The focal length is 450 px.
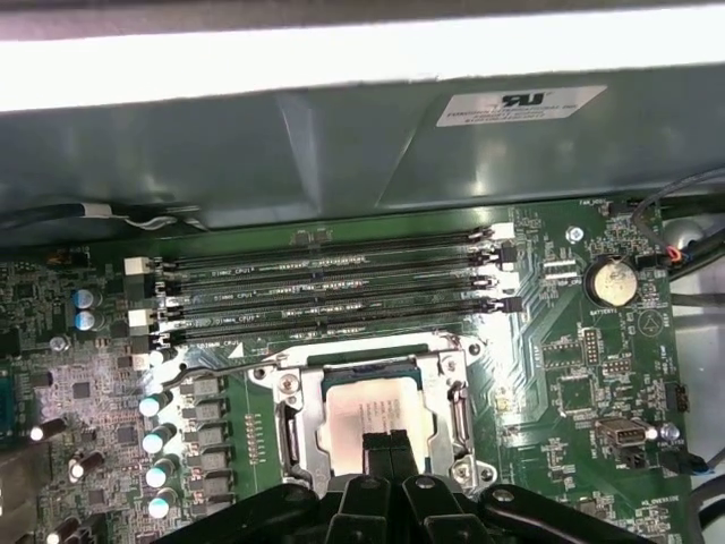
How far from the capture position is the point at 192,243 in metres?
0.191

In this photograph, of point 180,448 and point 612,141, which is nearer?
point 612,141

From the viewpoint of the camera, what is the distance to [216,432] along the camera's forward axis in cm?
18.4

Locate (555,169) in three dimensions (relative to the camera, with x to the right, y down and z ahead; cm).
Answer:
(6.7, -3.7, 15.4)

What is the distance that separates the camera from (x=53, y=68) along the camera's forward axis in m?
0.046

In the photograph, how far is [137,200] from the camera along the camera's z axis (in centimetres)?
14.8

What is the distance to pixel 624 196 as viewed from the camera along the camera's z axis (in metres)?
0.205

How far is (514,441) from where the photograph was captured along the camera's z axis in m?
0.200

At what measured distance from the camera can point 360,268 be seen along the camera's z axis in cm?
19.6

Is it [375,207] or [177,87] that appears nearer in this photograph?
[177,87]

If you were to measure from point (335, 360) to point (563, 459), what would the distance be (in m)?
0.113

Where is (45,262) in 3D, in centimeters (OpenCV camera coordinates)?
(-13.2, -0.6, 18.7)

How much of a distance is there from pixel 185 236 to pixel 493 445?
0.163m

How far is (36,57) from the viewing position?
0.152 ft

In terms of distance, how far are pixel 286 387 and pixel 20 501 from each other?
0.361ft

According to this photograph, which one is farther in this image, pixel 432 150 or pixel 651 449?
pixel 651 449

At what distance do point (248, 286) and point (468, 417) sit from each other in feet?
0.361
